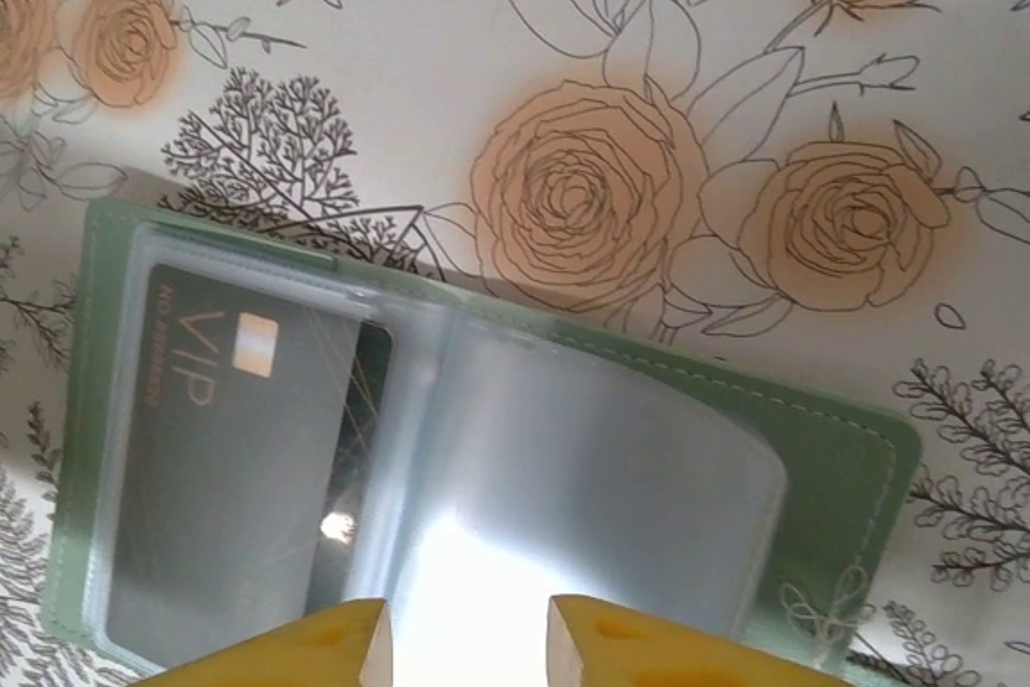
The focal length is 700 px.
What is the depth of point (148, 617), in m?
0.15
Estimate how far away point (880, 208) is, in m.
0.10
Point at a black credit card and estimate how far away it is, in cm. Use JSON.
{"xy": [259, 384], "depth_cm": 13.3}
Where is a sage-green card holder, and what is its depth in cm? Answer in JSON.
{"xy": [305, 429], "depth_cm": 13.1}
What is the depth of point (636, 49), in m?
0.12
